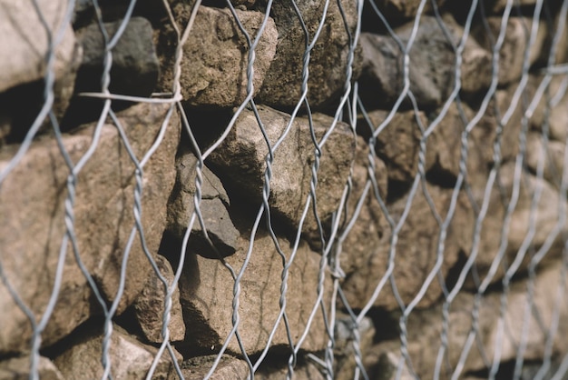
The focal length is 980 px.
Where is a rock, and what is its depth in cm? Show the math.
Pixel: (252, 299)
Opposite edges: (181, 305), (330, 290)
Apparent span = sqrt((330 - 181)**2 + (305 - 290)**2) = 150 px
Real span ~ 13.5 cm
Depth = focal length * real span / apparent span = 980 * 13.5 / 150 = 88.2 cm
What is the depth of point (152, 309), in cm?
81.3
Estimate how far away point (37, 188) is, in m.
0.713
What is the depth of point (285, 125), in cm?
88.9
